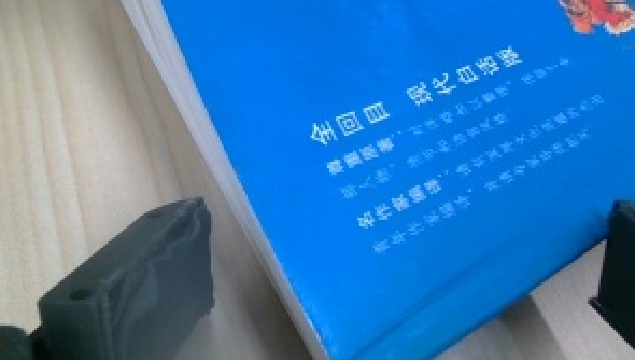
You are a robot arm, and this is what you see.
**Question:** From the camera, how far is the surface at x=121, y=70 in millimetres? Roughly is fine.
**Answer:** I'd estimate 144 mm.

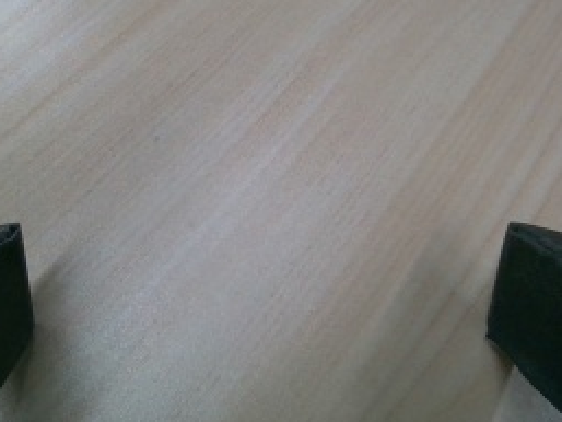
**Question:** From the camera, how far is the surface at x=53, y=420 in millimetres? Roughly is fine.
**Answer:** I'd estimate 92 mm.

